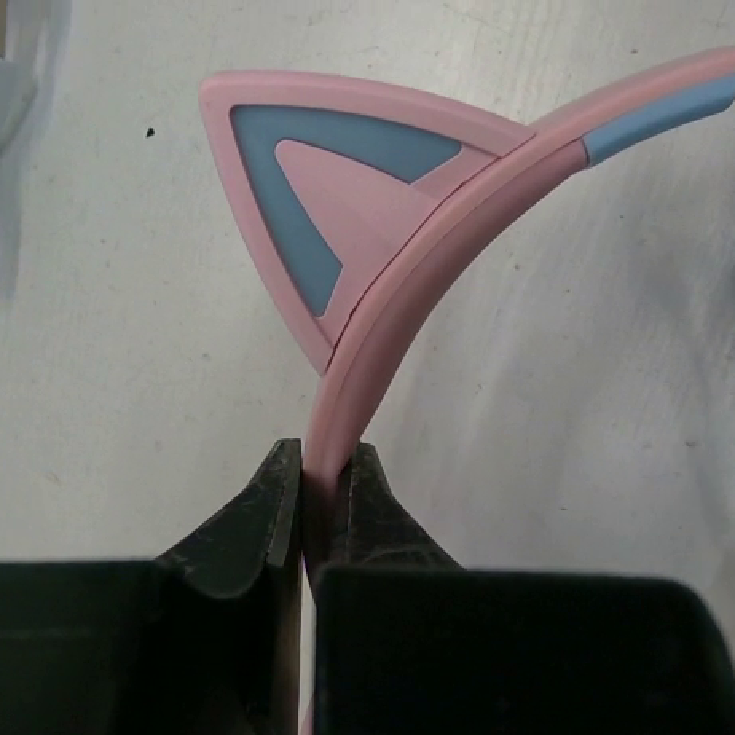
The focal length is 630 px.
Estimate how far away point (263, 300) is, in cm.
21.4
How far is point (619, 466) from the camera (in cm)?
18.7
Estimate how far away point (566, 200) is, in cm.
18.0
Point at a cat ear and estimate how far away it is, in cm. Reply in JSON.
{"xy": [337, 166], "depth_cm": 10.2}
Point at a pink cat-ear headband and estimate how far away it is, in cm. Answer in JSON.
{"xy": [369, 190], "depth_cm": 10.3}
